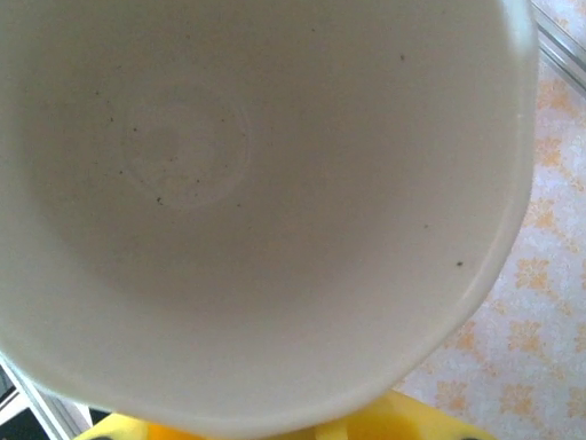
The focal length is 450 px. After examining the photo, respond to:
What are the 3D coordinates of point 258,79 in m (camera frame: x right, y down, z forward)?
(-0.009, -0.037, 0.118)

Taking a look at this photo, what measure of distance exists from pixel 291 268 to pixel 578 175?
0.733m

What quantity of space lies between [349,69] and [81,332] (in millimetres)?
77

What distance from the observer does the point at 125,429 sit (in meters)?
0.065

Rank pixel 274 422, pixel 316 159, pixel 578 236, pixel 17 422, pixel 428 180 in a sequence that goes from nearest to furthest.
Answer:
pixel 274 422
pixel 428 180
pixel 316 159
pixel 578 236
pixel 17 422

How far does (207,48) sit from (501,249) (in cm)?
8.4

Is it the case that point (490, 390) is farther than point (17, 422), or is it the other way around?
point (17, 422)

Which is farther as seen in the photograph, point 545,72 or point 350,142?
point 545,72

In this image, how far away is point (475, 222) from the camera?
77mm

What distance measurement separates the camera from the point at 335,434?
6.4cm

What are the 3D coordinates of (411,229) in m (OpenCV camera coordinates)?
(0.023, 0.002, 0.089)

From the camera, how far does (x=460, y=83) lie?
8.2 cm

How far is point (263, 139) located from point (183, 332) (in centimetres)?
6.5

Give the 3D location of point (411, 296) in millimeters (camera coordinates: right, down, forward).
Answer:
(21, 13, 78)

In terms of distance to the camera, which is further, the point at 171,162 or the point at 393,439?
the point at 171,162

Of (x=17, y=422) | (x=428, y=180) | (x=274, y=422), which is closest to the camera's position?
(x=274, y=422)

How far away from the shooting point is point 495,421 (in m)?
0.681

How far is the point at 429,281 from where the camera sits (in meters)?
0.078

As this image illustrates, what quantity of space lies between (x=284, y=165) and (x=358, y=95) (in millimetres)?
29

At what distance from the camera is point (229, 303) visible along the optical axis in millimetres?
89

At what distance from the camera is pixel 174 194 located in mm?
121

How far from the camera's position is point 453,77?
0.083 m
